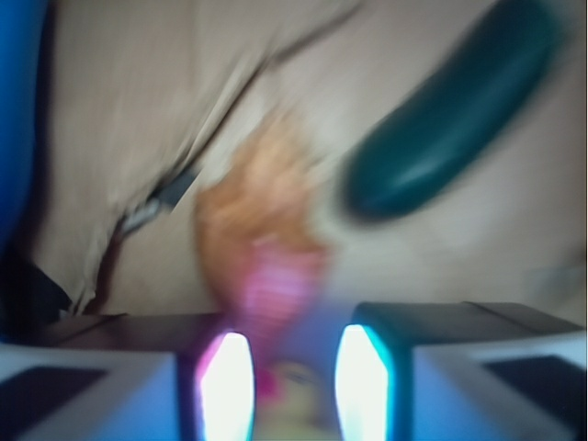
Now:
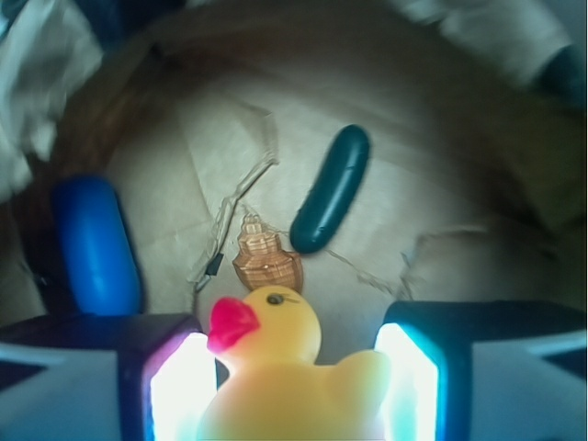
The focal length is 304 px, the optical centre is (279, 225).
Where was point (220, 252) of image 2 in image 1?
[192, 164]
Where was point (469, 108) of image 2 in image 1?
out of view
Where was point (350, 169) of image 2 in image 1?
[515, 68]
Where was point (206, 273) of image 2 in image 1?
[151, 199]
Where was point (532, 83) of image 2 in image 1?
out of view
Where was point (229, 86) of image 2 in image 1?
out of view
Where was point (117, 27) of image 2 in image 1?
out of view
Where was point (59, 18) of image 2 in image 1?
out of view
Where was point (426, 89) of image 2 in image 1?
out of view
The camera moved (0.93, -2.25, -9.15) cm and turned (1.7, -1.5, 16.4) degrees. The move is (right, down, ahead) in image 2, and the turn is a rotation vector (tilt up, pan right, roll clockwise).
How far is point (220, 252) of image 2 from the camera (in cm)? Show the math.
Same point in image 1: (192, 164)
Lens distortion: small
With the camera's turn undone = (192, 164) rotated by (-1.7, 1.5, -16.4) degrees = (189, 199)
Shift in y = 199 − 252 = -53 px
Pixels from centre = 199 − 225 = -26 px
Depth = (focal length × move down − pixels from centre × move ahead) ÷ shift = (304 × (-2.25) − (-26) × (-9.15)) ÷ (-53) = (-684 − 237.9) ÷ (-53) = -921.9 ÷ (-53) = 17.4 cm
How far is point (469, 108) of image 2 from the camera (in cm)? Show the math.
Same point in image 1: out of view, so can't triangulate
Depth ≈ 13.6 cm
